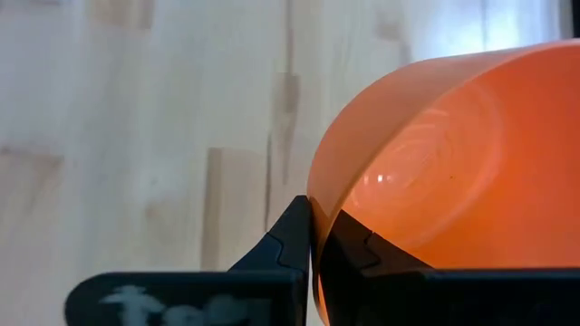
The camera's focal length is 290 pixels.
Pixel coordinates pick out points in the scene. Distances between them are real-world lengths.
[request] Report the point-to-point distance between the point at x=429, y=120 and the point at x=493, y=256.
[reply] 2.8 in
[request] Judging from the image, how far is the point at x=321, y=249 from the point at x=293, y=26?
[reply] 8.1 in
[request] The point at x=311, y=119 vs the point at x=493, y=256, which is nearer the lens?
[reply] the point at x=493, y=256
